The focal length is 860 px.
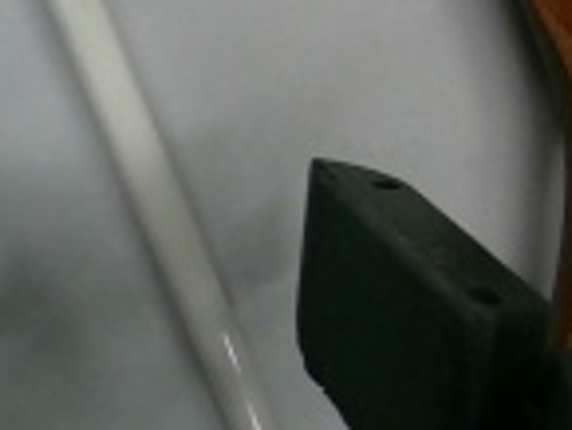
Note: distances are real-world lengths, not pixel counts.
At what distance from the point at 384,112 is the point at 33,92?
0.048m

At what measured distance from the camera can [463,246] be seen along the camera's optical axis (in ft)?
0.271

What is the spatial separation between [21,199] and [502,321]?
0.062 meters

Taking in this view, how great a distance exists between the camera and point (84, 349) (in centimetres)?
11.4

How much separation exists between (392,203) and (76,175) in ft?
0.140

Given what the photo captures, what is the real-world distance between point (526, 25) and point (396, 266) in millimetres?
61

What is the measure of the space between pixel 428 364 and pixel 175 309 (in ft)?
0.154

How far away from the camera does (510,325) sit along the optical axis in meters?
0.073

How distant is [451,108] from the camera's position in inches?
4.97

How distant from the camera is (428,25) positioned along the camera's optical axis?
0.124m

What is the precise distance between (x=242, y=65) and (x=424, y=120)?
2.7 centimetres

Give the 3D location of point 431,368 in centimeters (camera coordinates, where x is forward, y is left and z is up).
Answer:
(7.7, -1.1, -1.3)

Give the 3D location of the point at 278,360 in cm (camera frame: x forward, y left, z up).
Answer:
(12.3, 0.2, -2.0)

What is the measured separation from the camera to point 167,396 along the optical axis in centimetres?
11.8

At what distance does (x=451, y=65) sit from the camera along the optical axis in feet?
0.411

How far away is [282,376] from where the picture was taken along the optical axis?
0.404ft

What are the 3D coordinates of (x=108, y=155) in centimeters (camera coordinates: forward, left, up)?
(11.1, 2.3, 0.8)

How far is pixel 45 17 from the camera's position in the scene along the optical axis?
0.106 m

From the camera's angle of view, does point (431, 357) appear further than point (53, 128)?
No

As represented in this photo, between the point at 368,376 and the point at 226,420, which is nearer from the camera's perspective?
the point at 368,376
